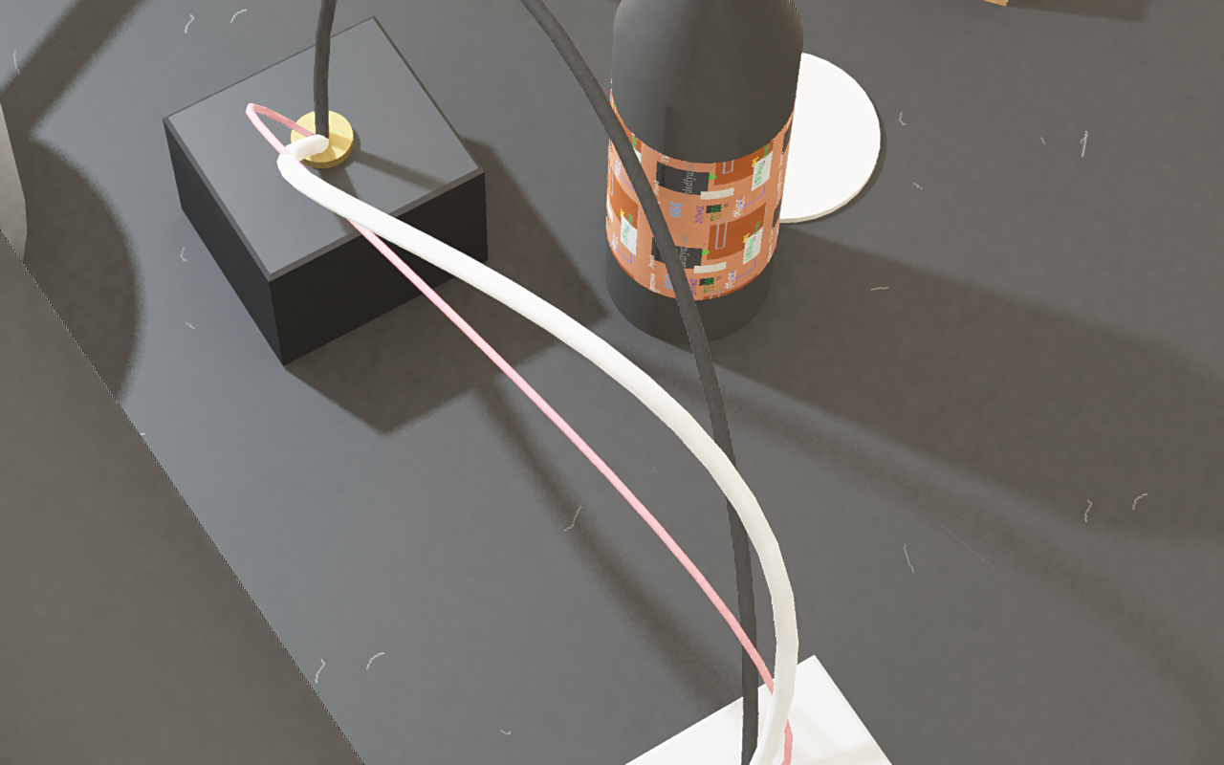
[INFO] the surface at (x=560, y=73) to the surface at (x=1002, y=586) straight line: 0.33 meters
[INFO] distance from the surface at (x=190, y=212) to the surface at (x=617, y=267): 0.20 meters
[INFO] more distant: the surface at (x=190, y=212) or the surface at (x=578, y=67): the surface at (x=190, y=212)
